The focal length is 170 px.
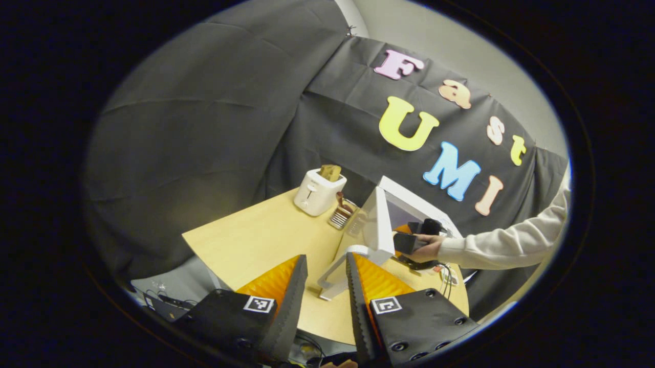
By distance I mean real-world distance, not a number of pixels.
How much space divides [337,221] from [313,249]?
0.677ft

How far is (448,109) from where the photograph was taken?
28.86 inches

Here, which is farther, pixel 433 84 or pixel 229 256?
pixel 433 84

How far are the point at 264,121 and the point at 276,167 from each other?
0.398 metres

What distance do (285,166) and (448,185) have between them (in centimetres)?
111.7

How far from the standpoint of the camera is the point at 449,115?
2.445ft

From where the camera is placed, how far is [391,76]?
0.792 metres

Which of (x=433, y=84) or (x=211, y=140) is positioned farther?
(x=433, y=84)

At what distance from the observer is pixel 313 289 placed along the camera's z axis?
339mm

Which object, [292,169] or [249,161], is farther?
[292,169]

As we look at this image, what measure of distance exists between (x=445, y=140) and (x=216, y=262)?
1261 millimetres

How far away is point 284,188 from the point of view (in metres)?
1.138

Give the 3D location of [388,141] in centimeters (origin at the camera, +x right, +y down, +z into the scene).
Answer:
(36.8, -32.3, 91.3)

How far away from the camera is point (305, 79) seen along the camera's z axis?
0.803 metres

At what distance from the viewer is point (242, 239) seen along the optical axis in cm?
37.9

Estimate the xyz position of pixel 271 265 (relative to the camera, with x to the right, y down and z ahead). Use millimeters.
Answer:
(-142, 222, 353)

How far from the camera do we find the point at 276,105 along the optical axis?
2.510 feet

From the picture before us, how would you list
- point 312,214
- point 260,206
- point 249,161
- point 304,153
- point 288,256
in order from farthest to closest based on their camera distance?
point 304,153, point 249,161, point 312,214, point 260,206, point 288,256

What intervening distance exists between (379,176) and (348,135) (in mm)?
347

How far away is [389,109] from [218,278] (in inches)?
45.62

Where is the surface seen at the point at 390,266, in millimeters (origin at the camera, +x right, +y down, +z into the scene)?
(246, 350, 541)

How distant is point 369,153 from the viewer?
3.152 feet

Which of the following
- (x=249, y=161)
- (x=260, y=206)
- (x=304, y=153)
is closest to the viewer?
(x=260, y=206)
